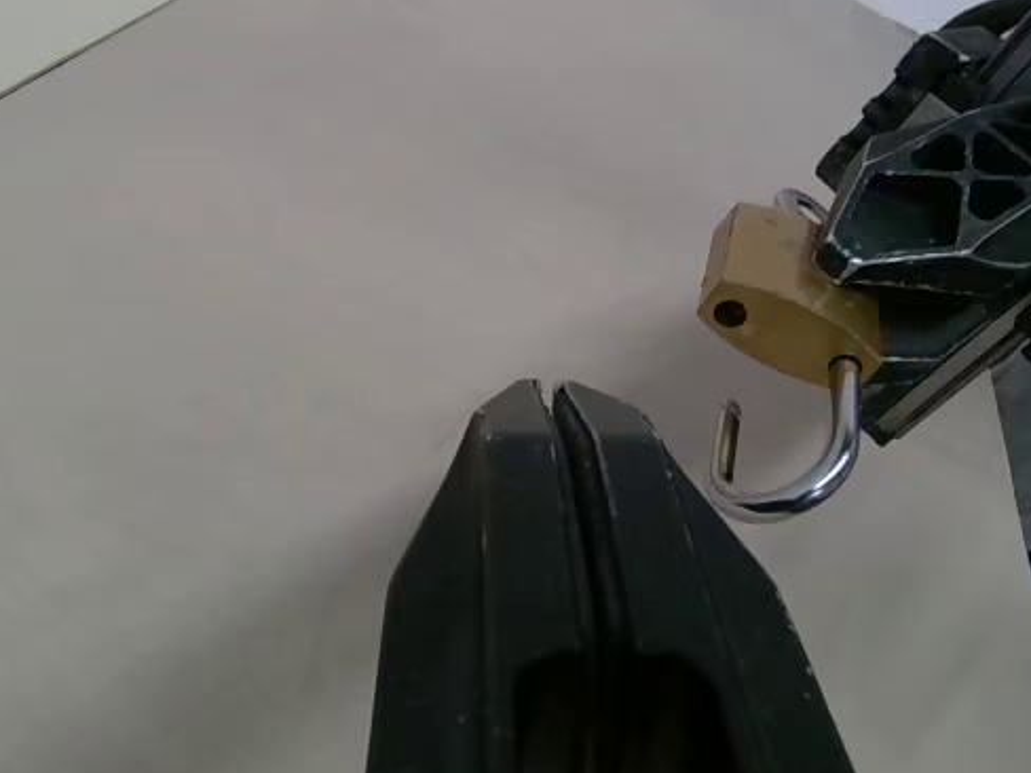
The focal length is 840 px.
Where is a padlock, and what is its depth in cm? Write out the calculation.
Position in the image: (780, 296)
Endpoints: (715, 235), (873, 369)
Apparent size = √((873 − 715)² + (369 − 235)²) = 207 px
Physical size ≈ 2.9 cm
Distance = focal length × physical size / apparent size = 840 × 2.9 / 207 = 11.8 cm
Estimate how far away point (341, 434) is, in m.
0.215
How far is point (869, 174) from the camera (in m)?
0.122
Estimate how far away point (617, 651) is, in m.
0.060
